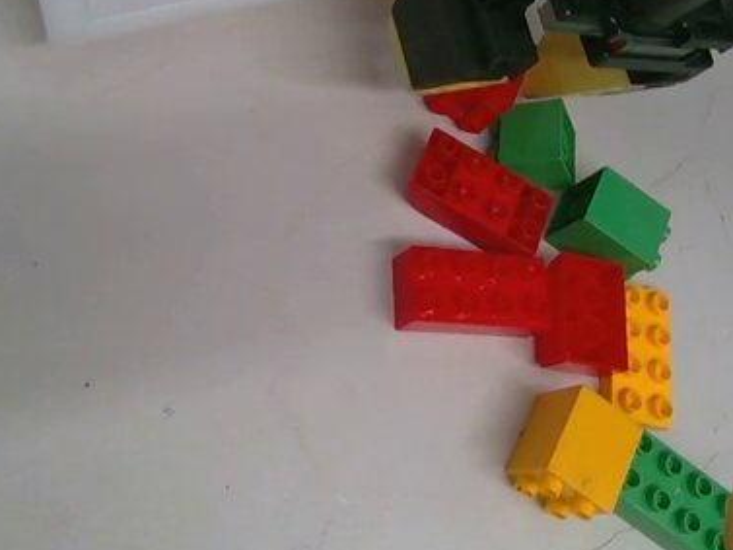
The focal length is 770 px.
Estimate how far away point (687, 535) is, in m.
0.307
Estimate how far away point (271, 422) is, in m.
0.288
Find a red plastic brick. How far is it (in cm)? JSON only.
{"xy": [467, 191], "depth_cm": 32.5}
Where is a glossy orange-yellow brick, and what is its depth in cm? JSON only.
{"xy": [574, 449], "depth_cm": 29.0}
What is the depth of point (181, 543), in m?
0.265
